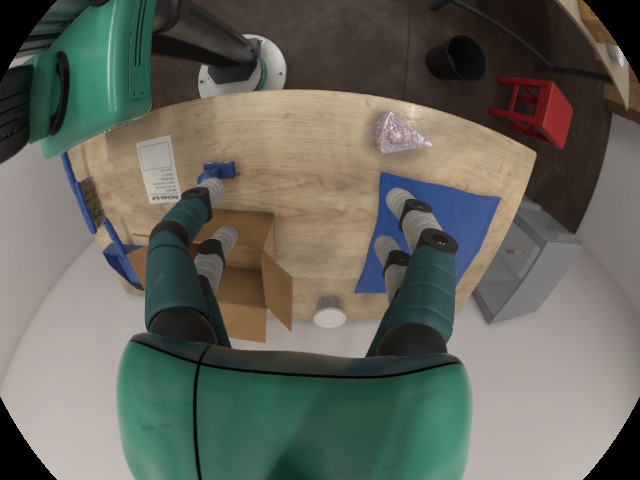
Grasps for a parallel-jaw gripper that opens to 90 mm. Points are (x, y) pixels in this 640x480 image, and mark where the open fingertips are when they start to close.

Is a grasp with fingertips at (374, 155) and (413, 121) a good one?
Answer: Yes

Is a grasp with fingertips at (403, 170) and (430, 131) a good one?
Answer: No

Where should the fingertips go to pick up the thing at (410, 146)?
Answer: [[386, 159], [412, 121]]

